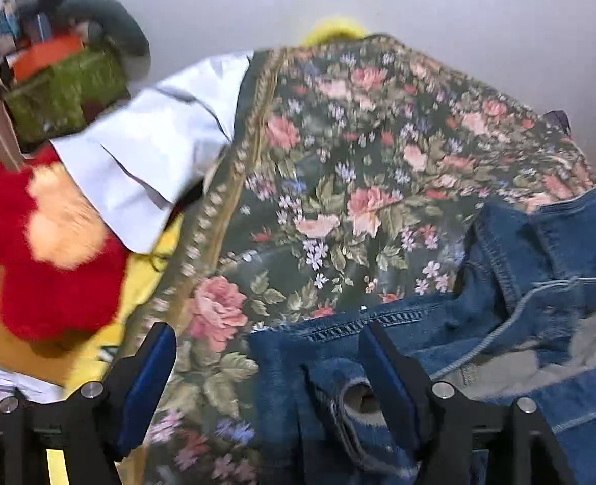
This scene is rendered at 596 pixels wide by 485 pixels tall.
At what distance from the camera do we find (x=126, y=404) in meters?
0.07

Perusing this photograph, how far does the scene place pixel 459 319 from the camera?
0.737ft

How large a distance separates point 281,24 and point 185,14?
0.42m

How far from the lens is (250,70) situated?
1.668ft

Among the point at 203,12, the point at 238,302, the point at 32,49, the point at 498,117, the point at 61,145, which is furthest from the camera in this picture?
the point at 203,12

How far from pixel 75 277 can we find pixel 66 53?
1131 millimetres

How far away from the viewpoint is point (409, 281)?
0.27 metres

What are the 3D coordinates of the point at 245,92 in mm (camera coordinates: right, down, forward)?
(-82, -249, 474)

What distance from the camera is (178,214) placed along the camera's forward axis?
35.0cm

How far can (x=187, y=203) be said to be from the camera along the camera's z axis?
0.36 m

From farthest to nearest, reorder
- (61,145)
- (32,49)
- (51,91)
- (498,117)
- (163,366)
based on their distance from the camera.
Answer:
(51,91), (32,49), (498,117), (61,145), (163,366)

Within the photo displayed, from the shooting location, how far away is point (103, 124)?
1.238 feet

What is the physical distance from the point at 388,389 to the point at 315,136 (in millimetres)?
372

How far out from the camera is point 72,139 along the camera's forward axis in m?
0.32

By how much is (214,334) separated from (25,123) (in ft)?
4.73

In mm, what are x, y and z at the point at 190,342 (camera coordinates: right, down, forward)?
(-76, 72, 208)

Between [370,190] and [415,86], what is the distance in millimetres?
266

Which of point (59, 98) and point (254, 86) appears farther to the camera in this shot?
point (59, 98)

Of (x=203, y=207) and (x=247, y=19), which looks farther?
(x=247, y=19)

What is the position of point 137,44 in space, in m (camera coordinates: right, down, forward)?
(-0.694, -0.903, 1.069)

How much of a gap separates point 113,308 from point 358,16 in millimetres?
1309

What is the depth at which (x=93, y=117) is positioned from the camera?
1028mm

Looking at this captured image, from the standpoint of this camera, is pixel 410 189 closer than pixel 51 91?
Yes
